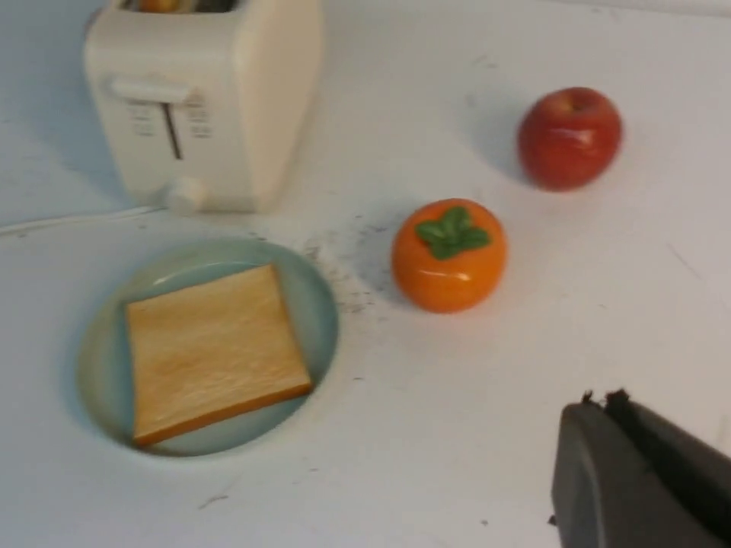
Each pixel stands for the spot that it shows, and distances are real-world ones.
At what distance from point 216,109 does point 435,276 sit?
0.636 ft

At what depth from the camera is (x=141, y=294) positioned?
20.60 inches

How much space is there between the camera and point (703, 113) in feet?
2.099

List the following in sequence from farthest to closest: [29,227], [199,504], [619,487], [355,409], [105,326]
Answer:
[29,227], [105,326], [355,409], [199,504], [619,487]

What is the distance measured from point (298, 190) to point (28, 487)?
1.031 ft

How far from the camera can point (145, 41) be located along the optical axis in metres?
0.474

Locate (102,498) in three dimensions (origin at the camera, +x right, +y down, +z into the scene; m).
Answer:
(-0.166, 0.142, 0.428)

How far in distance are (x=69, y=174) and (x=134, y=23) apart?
0.208m

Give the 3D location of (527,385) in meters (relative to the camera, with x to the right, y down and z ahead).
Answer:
(0.108, 0.075, 0.467)

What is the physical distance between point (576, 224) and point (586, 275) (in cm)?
5.3

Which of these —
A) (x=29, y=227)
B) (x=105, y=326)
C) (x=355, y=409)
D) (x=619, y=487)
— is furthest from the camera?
(x=29, y=227)

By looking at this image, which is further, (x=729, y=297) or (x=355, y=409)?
(x=729, y=297)

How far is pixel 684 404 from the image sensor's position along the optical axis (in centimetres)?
45.3

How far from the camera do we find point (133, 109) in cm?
49.7

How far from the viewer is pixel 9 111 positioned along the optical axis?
2.328ft

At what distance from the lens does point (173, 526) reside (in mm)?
414

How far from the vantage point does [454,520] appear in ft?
1.344

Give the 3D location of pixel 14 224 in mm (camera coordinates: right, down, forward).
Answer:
(-309, -43, 597)

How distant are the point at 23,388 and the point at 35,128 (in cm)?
31.8

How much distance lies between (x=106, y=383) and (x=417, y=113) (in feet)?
1.244

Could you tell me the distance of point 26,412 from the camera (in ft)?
1.549

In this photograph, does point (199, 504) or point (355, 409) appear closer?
point (199, 504)

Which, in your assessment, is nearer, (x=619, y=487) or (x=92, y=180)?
(x=619, y=487)
